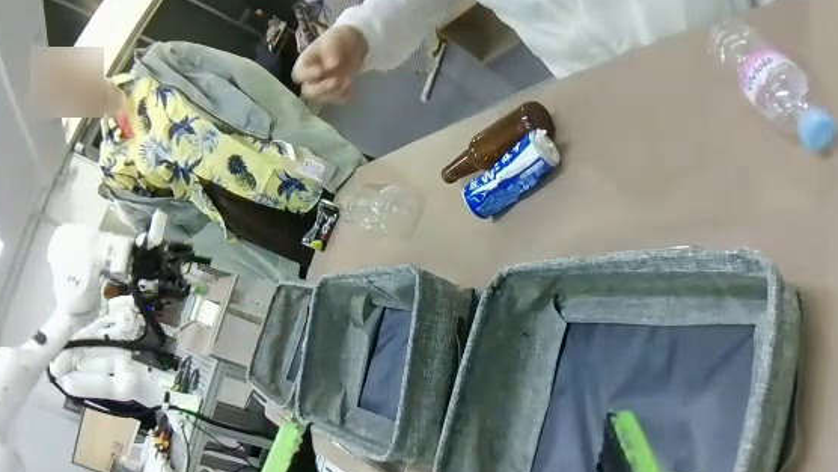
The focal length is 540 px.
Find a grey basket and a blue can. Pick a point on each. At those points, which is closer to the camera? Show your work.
Grey basket: pixel (683, 285), depth ~ 40.3 cm
Blue can: pixel (532, 157), depth ~ 61.1 cm
Comparison: 40.3 < 61.1
Closer to the camera: grey basket
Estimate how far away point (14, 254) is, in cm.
442.4
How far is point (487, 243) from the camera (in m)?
0.70
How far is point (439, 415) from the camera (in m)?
0.58
